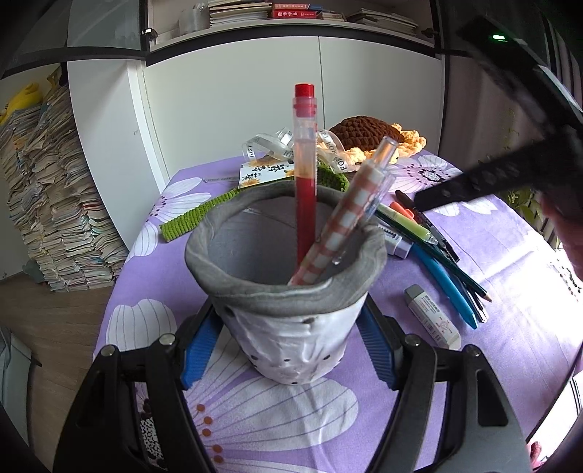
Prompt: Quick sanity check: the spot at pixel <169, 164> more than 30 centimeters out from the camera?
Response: Yes

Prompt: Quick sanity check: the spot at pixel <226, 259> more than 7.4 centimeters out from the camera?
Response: Yes

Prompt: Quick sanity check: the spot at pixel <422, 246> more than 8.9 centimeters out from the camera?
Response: Yes

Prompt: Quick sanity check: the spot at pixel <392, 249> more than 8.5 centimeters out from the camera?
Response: Yes

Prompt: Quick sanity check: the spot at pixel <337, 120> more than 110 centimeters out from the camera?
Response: No

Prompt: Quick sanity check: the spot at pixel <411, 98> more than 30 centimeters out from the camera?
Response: Yes

